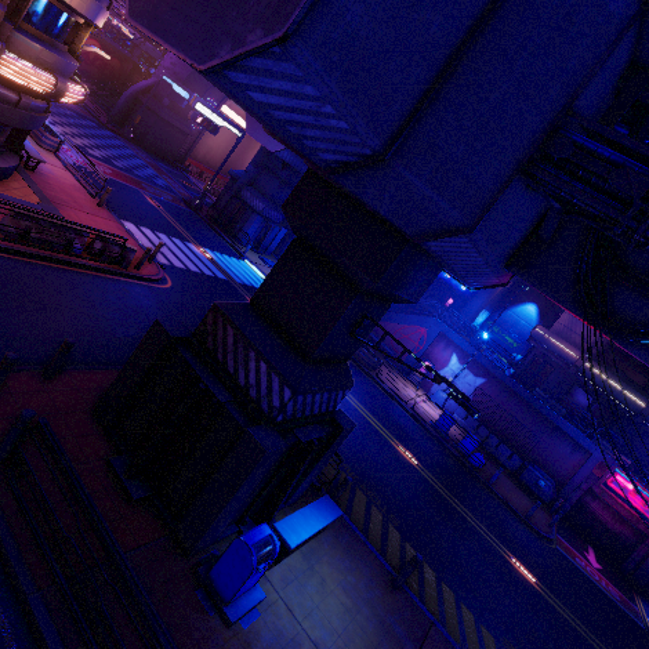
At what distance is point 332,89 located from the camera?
5.15 metres

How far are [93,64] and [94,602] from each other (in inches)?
2712

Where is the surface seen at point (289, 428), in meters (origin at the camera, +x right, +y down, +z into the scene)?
(-0.69, 2.18, 9.80)

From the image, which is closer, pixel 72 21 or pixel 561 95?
pixel 561 95

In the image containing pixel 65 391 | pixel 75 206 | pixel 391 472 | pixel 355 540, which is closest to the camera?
pixel 65 391

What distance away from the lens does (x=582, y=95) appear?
276 inches

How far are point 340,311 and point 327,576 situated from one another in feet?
20.9

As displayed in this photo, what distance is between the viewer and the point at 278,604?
9.49 m

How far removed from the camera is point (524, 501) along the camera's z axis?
2461 cm

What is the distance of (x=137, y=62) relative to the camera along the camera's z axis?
61.5 meters

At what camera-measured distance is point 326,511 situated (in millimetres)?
11624

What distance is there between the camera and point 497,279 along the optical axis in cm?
1183

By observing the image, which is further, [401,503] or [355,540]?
[401,503]

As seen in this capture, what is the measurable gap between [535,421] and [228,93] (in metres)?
28.5

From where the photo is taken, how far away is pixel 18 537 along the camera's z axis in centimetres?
767

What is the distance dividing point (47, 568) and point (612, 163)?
1102 cm

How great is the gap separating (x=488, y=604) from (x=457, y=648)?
3.47 m

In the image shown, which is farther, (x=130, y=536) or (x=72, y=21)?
(x=72, y=21)

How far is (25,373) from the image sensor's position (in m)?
10.5

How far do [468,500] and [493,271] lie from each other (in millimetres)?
13678

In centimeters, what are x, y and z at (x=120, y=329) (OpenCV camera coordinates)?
(-638, 7, 1477)

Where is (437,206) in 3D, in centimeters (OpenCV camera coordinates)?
(194, -203, 724)

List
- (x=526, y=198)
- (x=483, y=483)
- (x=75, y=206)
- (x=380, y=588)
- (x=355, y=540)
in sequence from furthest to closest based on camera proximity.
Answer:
(x=483, y=483)
(x=75, y=206)
(x=355, y=540)
(x=380, y=588)
(x=526, y=198)
